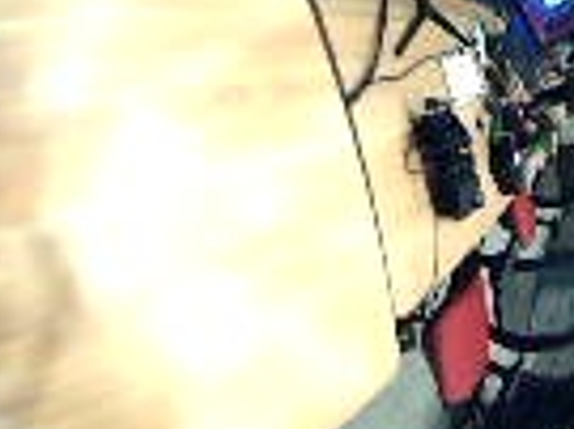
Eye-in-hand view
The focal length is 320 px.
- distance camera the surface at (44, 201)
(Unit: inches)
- About 7.5 inches
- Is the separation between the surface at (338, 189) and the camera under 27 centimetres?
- No
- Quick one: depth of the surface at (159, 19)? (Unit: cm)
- About 23.6 centimetres
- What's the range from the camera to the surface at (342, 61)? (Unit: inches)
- About 17.7 inches
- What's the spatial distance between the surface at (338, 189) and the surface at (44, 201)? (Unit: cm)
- About 28.6 centimetres
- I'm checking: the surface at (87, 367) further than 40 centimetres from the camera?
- No
